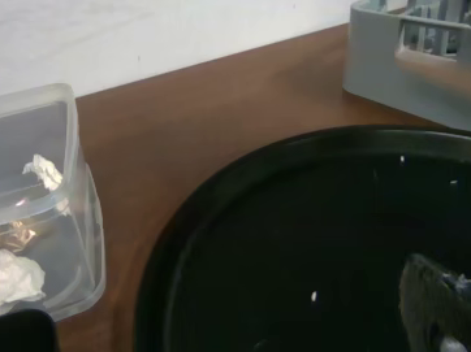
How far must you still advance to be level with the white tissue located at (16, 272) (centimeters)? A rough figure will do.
15 centimeters.
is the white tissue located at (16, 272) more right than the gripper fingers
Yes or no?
No.
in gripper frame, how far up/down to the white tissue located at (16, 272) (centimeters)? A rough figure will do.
14 centimeters down.
